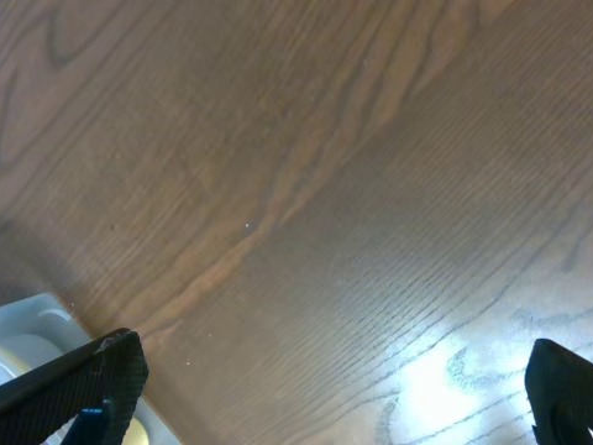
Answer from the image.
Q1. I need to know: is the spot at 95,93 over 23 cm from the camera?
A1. Yes

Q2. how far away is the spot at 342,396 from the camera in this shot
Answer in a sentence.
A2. The camera is 36.4 cm from the spot at 342,396.

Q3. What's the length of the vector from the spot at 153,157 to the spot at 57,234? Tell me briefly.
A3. roughly 14.2 cm

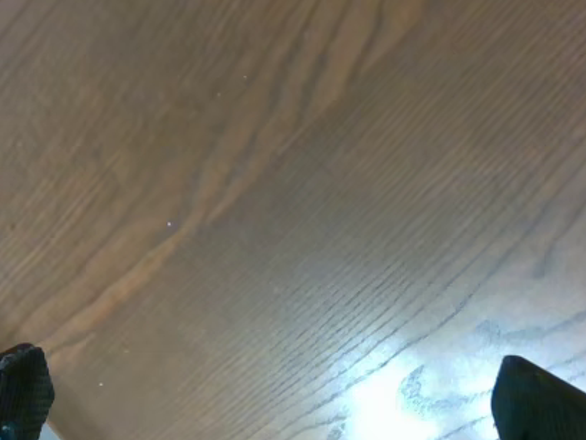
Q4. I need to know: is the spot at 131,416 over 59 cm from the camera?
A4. No

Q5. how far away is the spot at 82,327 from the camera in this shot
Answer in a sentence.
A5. The camera is 38.1 cm from the spot at 82,327.

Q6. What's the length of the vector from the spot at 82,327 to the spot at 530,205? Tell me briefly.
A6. roughly 35.3 cm

